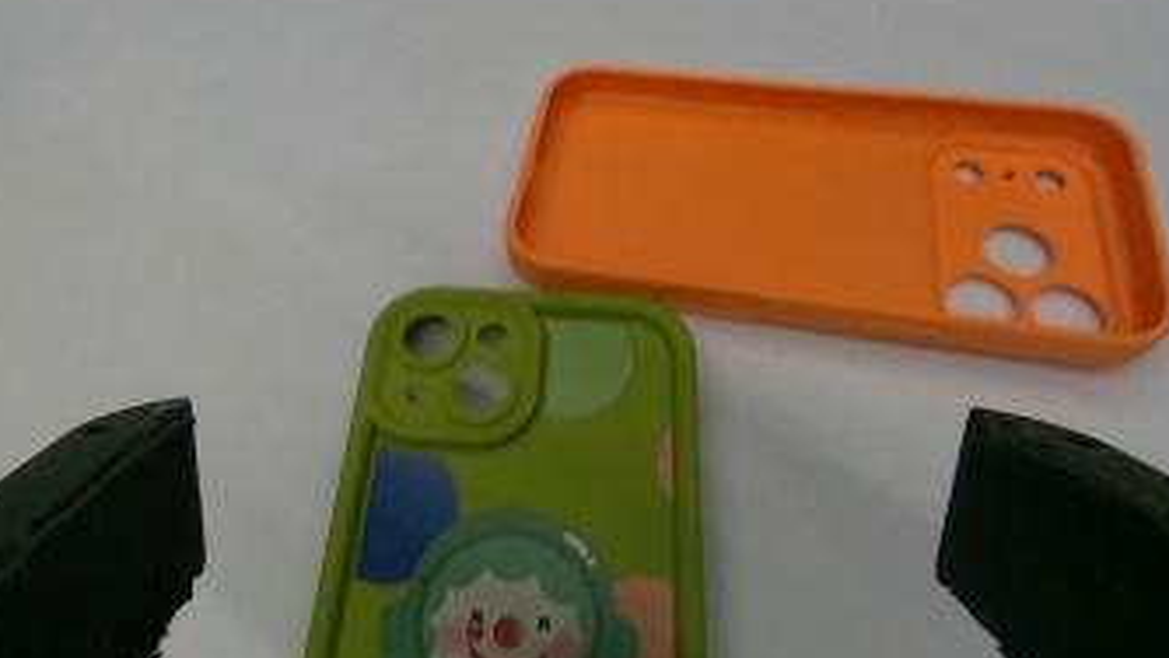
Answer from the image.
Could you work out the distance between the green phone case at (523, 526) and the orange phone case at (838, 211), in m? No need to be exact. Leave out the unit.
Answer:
0.12
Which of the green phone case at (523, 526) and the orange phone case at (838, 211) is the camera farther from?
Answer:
orange phone case
